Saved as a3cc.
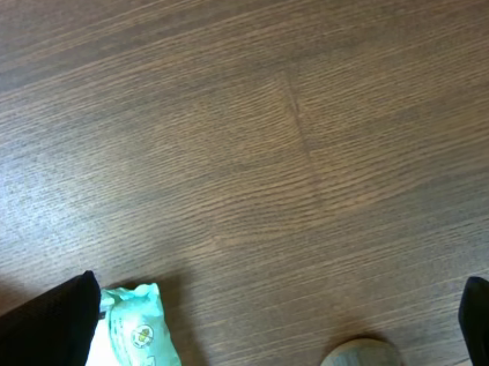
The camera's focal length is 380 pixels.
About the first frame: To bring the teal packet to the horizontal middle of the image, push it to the right.
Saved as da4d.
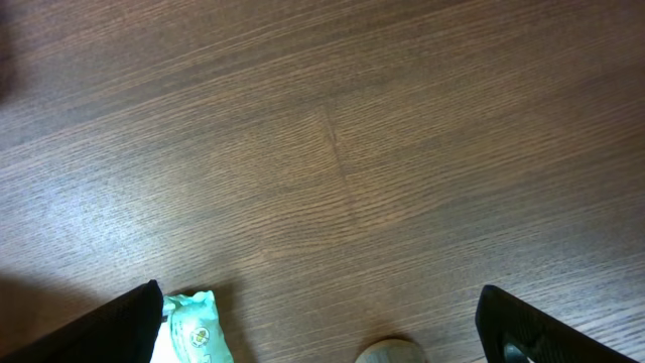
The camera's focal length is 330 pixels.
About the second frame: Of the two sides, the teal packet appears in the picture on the left.
